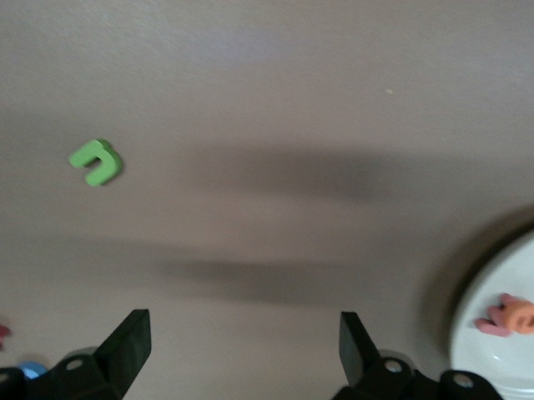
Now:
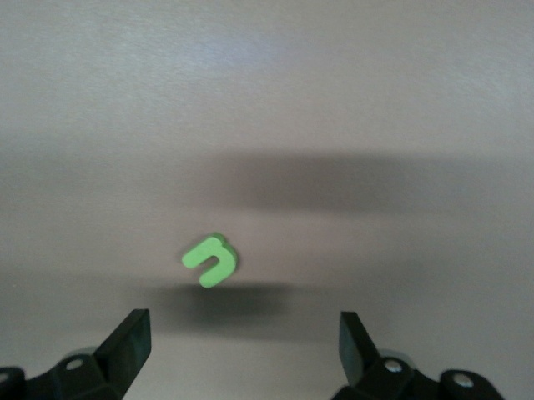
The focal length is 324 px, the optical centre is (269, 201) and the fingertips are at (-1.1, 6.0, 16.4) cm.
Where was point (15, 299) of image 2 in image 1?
out of view
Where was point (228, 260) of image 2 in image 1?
[109, 161]
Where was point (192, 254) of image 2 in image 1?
[77, 155]
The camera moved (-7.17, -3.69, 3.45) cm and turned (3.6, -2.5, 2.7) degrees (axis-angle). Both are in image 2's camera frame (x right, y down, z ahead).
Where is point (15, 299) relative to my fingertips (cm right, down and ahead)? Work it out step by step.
In image 1: out of view, so can't triangulate
Depth ~ 18.4 cm
Right of the camera ~ -14.6 cm
Down from the camera ~ 5.7 cm
Offset = (right, down, depth) - fingertips = (-14.6, 5.7, 18.4) - (-1.1, 6.0, 16.4) = (-13.5, -0.3, 2.0) cm
Between the fingers? no
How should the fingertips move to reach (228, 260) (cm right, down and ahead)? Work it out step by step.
In image 1: (109, 161)
Lens distortion: small
Without the rotation = (109, 161) rotated by (-3.6, 2.5, -2.7) degrees = (126, 189)
Shift in x = 126 - 228 = -102 px
Pixels from centre = 126 - 269 = -143 px
Depth = (focal length * move right - pixels from centre * move ahead) / shift = (324 * (-7.17) - (-143) * 3.45) / (-102) = (-2323.08 - (-493.35)) / (-102) = -1829.73 / (-102) = 17.9 cm
Right of the camera = (x - centre x) * depth / focal length = (228 - 269) * 17.9 / 324 = -2.3 cm
Down from the camera = (y - centre y) * depth / focal length = (260 - 201) * 17.9 / 324 = 3.3 cm
Offset = (right, down, depth) - fingertips = (-2.3, 3.3, 17.9) - (-1.1, 6.0, 16.4) = (-1.2, -2.7, 1.5) cm
Between the fingers? no
